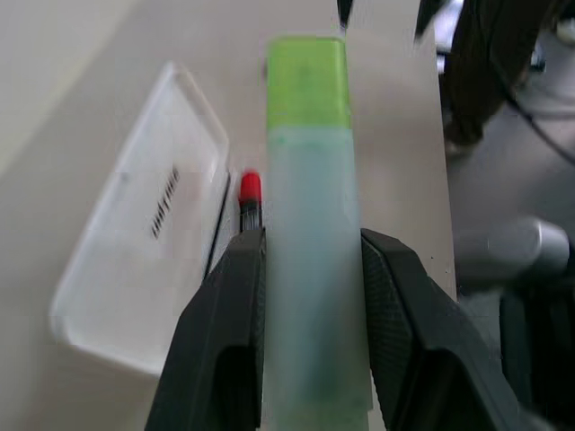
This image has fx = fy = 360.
Input: Give me the range from the camera to the spot at (364, 344). Measure in millimeters.
Output: 80 millimeters
Input: Depth to the green cap near (309, 81), please. Measure in millimeters.
Output: 97 millimeters
Input: Between the spot at (548, 310) and the spot at (273, 297), which is further from where the shot was taken?
Output: The spot at (548, 310)
